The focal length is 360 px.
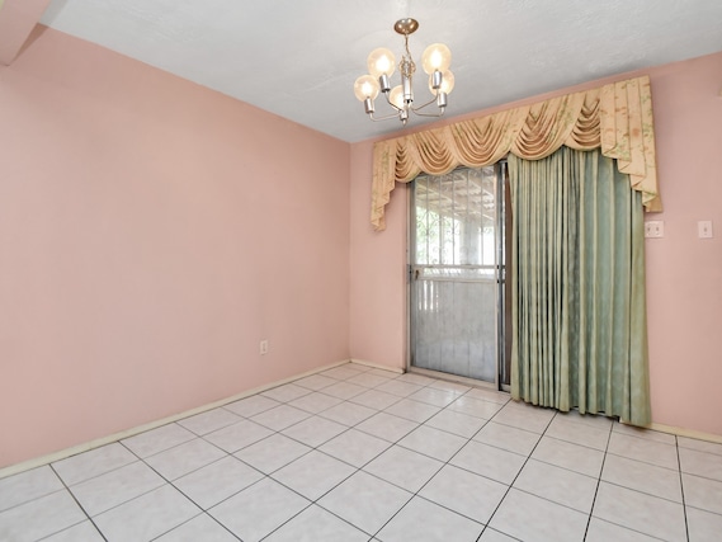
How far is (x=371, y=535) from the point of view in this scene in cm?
151

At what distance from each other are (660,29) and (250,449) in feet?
11.2

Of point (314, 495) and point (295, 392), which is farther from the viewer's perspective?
point (295, 392)

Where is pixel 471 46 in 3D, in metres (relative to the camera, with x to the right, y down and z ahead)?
(0.67, -1.37, 2.20)

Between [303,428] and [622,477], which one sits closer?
[622,477]

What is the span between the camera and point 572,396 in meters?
2.69

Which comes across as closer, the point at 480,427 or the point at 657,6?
the point at 657,6

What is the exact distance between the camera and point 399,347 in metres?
3.74

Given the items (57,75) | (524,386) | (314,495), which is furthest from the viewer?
(524,386)

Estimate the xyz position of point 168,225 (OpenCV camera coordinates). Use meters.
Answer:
(-1.36, -0.32, 2.57)

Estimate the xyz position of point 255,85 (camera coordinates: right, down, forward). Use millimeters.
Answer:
(-792, -1395, 2745)

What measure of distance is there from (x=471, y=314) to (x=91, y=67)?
3.32 meters

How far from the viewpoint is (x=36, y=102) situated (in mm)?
2047

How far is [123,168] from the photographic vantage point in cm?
236

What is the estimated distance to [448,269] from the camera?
3.50 m

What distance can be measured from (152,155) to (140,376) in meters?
1.49

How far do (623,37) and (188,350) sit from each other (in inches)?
137

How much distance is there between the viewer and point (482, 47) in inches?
87.4

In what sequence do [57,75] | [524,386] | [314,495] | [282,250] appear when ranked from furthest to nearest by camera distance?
[282,250] → [524,386] → [57,75] → [314,495]

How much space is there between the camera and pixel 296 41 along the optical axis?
7.13 feet

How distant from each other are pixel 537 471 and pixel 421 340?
1.83m

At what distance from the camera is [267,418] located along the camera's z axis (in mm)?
2665

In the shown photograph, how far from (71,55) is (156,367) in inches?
78.3
